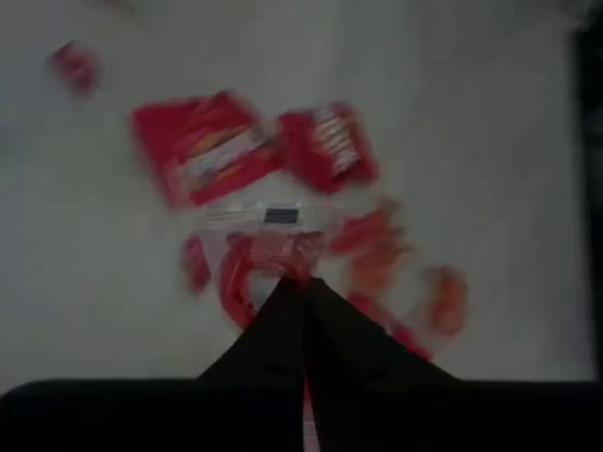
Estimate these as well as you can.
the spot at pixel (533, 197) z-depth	13.5 in.
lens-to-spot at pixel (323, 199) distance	11.3 in.
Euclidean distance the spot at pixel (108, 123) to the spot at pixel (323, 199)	6.0 in.
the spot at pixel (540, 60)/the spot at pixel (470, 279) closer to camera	The spot at pixel (470, 279).
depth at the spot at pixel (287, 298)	3.6 in.
